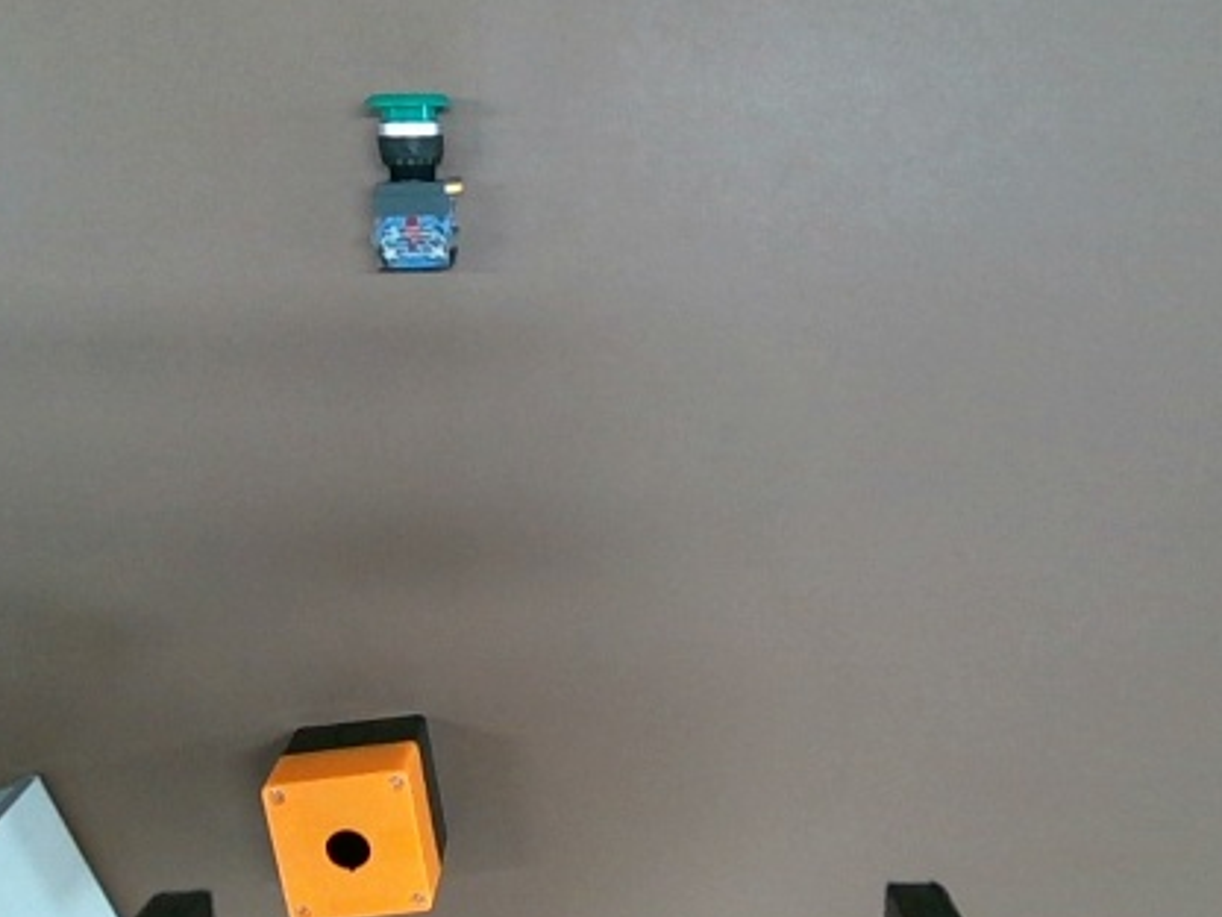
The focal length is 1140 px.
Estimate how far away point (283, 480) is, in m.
0.573
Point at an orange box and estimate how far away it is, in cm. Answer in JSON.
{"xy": [348, 797], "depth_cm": 54.8}
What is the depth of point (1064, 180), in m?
0.546
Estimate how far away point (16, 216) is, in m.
0.538
